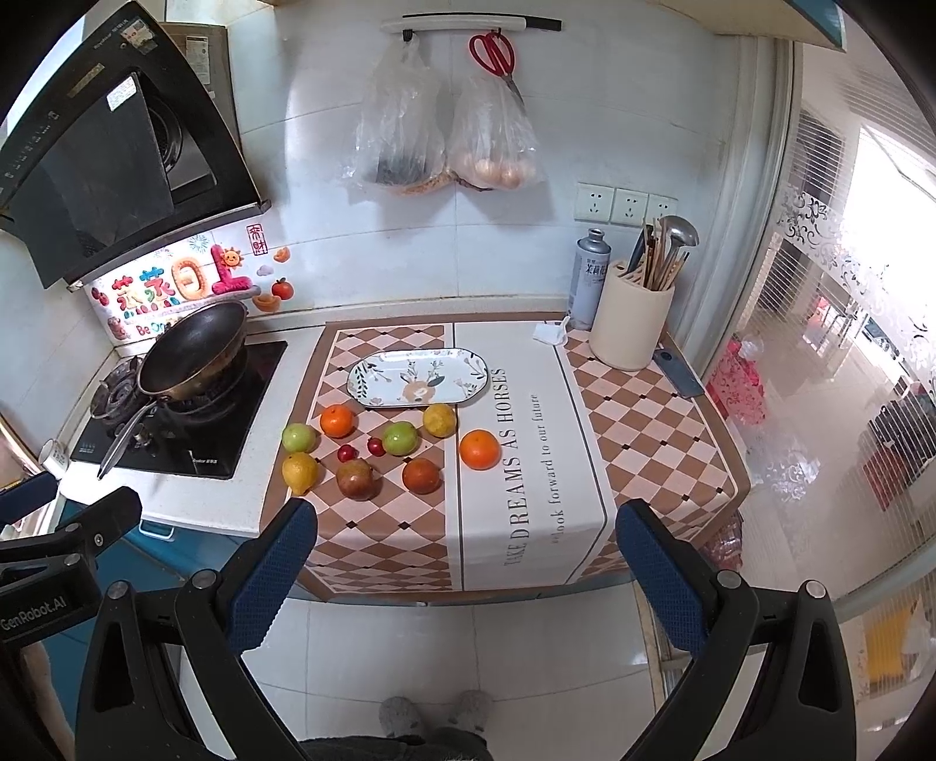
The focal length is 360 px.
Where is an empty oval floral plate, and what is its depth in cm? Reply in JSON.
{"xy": [419, 376], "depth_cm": 72.3}
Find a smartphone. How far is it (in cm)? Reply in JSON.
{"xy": [678, 372], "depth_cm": 72.9}
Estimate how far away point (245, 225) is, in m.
0.66
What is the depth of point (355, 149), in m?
0.48
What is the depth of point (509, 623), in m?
1.04
